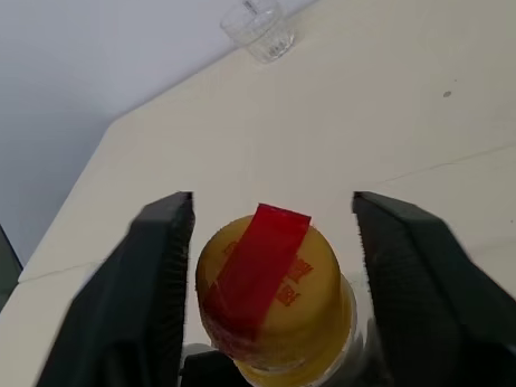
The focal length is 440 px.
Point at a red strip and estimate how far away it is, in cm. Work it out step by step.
Position in the image: (241, 294)
Edges: (221, 335), (283, 209)
Size in the image = sqrt((283 - 221)^2 + (335 - 209)^2) = 140 px
Physical size: about 2.5 cm
Depth = focal length * physical size / size in the image = 440 * 2.5 / 140 = 7.9 cm
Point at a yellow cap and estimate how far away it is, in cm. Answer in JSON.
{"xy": [304, 331], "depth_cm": 7.6}
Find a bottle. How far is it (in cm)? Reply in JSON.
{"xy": [312, 364], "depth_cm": 8.2}
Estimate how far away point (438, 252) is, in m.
0.075
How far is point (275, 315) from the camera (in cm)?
7.5
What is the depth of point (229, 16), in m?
0.589
